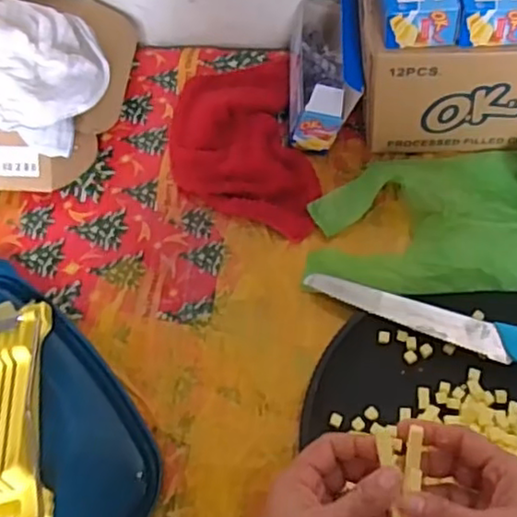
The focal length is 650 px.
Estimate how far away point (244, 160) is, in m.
0.700
